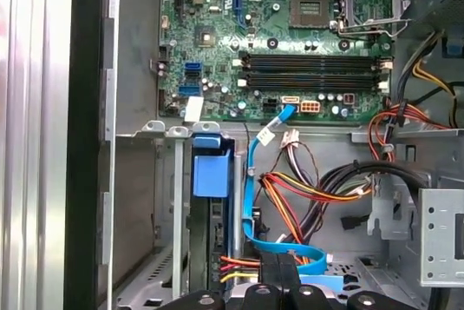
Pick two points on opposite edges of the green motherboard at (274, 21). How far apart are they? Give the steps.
True size ≈ 21.5 cm
Opposite edges: (162, 20), (367, 23)
Size in the image = √((367 − 162)² + (23 − 20)²) = 205 px
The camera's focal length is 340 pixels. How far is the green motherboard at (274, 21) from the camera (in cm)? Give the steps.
Depth = focal length × true size ÷ size in the image = 340 × 21.5 ÷ 205 = 35.7 cm
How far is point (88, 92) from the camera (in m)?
0.205
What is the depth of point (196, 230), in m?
0.222
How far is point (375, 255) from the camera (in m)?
0.368
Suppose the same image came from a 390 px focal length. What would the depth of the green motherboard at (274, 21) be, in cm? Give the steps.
Depth = focal length × true size ÷ size in the image = 390 × 21.5 ÷ 205 = 40.9 cm
